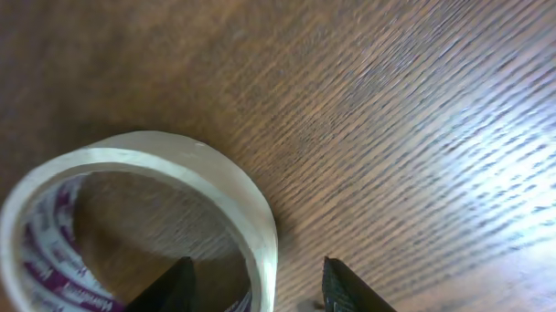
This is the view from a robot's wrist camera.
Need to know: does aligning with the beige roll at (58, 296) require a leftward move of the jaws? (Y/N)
Y
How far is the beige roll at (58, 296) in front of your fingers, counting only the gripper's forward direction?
~0.6 centimeters
